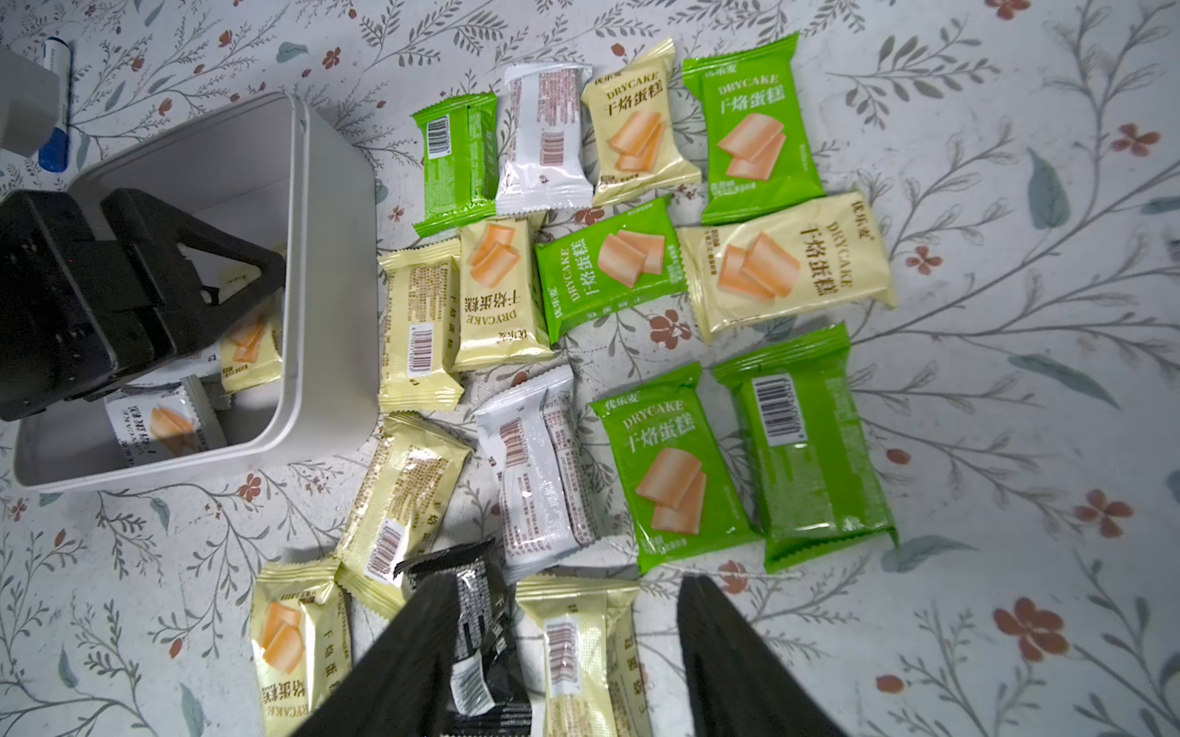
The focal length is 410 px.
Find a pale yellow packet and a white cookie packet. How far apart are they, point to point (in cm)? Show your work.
Pale yellow packet: pixel (801, 259), depth ≈ 18.0 cm
White cookie packet: pixel (542, 177), depth ≈ 22.1 cm
Offset across the image ≈ 12.6 cm
Depth offset = 22.1 − 18.0 = 4.1 cm
Straight-line distance = √(offset across the image² + depth offset²) = √(12.6² + 4.1²) = 13.3 cm
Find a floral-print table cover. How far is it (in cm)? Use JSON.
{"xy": [997, 113], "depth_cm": 18.5}
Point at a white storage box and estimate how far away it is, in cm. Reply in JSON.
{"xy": [255, 167], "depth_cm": 28.2}
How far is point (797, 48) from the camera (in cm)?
21.8
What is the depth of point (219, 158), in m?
0.27
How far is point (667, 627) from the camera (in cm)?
17.9
